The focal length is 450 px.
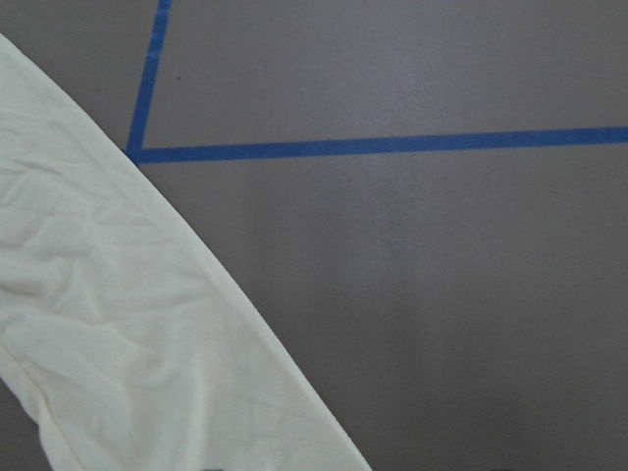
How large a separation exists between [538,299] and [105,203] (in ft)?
0.78

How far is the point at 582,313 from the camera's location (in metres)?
0.21

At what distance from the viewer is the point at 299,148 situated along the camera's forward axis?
26.1cm

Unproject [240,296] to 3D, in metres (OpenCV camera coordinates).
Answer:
(-0.038, 0.032, 0.229)

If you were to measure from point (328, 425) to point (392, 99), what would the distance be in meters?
0.18

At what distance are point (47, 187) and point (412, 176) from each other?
0.21 metres

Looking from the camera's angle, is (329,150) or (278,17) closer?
(329,150)

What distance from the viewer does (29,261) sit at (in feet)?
0.83

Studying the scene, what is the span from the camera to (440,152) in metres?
0.25

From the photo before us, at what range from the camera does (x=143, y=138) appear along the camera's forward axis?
276 mm

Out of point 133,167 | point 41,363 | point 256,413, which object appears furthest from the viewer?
point 133,167

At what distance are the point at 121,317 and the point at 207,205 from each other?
0.243 ft

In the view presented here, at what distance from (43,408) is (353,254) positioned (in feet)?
0.56

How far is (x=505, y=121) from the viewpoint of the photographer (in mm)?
252

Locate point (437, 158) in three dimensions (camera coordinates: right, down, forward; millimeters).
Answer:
(67, -41, 249)

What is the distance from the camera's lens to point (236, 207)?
252 millimetres

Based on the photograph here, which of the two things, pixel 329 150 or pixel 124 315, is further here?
pixel 329 150

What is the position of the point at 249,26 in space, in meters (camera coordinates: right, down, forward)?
(-0.043, -0.138, 0.301)

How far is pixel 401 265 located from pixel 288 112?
0.376ft

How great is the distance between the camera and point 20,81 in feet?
1.00

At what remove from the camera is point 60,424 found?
0.714ft

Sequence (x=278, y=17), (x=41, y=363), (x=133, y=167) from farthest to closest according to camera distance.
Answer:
(x=278, y=17) → (x=133, y=167) → (x=41, y=363)

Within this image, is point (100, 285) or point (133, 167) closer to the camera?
point (100, 285)
